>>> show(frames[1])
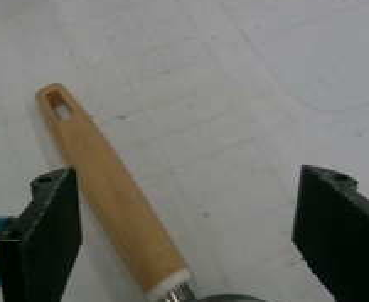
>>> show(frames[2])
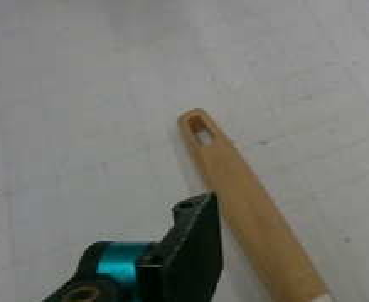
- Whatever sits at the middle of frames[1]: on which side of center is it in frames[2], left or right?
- Right.
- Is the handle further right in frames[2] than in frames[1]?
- Yes.
